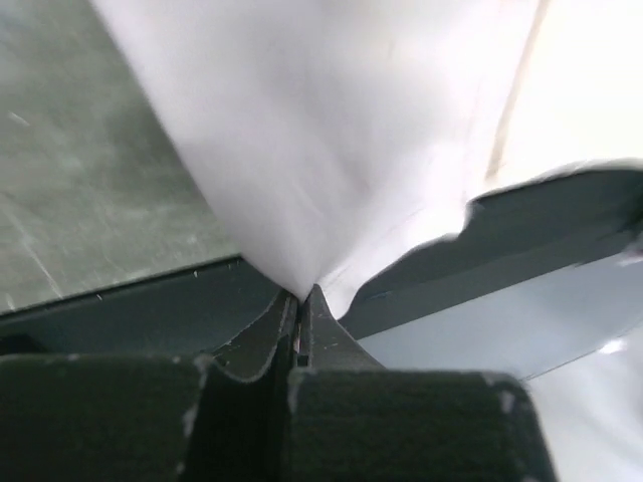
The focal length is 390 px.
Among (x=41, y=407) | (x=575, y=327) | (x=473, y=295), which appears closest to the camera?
(x=41, y=407)

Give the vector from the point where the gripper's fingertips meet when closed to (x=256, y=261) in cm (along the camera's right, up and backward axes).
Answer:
(-2.4, 0.9, -3.8)

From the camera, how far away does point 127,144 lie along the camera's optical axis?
0.413 ft

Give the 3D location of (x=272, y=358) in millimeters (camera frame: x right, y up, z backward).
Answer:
(-9, -23, -77)

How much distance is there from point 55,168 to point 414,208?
0.150m

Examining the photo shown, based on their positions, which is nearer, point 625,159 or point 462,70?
point 462,70

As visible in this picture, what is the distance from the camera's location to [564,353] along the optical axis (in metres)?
0.653

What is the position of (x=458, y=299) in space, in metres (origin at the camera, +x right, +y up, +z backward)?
(0.109, -0.044, -0.308)

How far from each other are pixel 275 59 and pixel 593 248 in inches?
13.41

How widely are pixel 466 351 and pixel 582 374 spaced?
1.800ft

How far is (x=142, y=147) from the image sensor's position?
129mm

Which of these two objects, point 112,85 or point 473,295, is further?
point 473,295

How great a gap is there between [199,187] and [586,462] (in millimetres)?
911

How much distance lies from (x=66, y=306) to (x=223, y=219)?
0.253 ft

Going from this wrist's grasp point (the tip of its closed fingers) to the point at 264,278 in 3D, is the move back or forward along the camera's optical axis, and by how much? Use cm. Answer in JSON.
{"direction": "forward", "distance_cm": 5.1}

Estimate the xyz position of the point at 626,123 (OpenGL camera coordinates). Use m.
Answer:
(0.168, 0.066, -0.213)

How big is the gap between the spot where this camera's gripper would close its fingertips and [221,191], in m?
0.050

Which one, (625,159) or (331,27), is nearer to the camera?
(331,27)

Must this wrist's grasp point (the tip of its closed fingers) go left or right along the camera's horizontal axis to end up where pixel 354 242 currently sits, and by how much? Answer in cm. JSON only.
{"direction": "right", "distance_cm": 2.2}

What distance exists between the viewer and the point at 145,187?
5.51 inches

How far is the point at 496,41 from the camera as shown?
5.89 inches

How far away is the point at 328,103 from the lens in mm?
143

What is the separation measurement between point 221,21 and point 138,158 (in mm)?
52

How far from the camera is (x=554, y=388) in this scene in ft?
2.565

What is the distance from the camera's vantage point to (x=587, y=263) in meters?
0.365

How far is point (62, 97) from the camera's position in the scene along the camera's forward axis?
110mm

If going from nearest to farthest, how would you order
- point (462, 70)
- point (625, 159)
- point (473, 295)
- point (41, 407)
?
point (41, 407) < point (462, 70) < point (625, 159) < point (473, 295)
